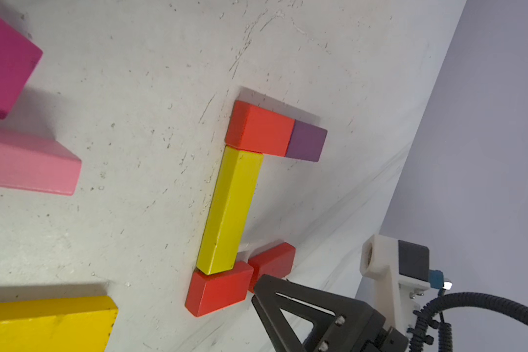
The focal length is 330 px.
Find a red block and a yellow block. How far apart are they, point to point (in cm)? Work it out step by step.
Red block: at (215, 291), depth ≈ 25.7 cm
Yellow block: at (238, 175), depth ≈ 23.0 cm
Gap across the image ≈ 8.5 cm
Depth gap = 25.7 − 23.0 = 2.7 cm
Distance = √(gap across the image² + depth gap²) = √(8.5² + 2.7²) = 8.9 cm
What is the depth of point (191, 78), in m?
0.193
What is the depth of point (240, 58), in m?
0.215
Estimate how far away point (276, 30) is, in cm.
23.1
